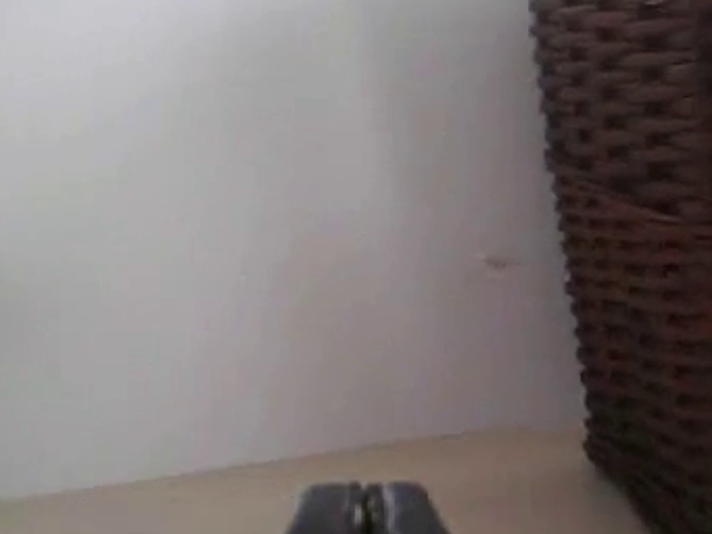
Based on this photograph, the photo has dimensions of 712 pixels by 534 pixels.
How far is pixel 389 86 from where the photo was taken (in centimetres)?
61.1

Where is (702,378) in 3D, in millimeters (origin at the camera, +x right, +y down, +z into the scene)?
(146, 47, 434)

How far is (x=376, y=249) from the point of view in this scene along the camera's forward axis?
0.64 m

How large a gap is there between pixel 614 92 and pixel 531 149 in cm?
17.4

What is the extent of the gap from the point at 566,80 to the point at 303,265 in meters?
0.21

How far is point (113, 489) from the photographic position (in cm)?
68.6

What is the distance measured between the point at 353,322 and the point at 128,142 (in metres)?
0.18

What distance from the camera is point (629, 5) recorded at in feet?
1.38

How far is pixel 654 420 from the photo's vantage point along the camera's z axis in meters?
0.51

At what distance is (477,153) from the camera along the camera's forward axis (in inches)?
24.67

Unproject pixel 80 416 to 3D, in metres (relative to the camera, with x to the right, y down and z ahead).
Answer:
(-0.178, 0.097, 0.665)

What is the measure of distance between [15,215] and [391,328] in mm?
242

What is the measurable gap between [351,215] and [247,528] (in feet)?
0.66

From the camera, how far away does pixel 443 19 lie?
601 mm

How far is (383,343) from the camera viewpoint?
2.171ft

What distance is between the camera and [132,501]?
0.67 meters

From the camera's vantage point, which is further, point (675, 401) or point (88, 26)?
point (88, 26)

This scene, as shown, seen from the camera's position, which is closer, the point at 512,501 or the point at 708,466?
the point at 708,466

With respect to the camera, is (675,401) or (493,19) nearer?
(675,401)

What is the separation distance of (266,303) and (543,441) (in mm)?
203

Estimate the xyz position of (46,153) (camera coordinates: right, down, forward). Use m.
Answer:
(-0.183, -0.067, 0.613)
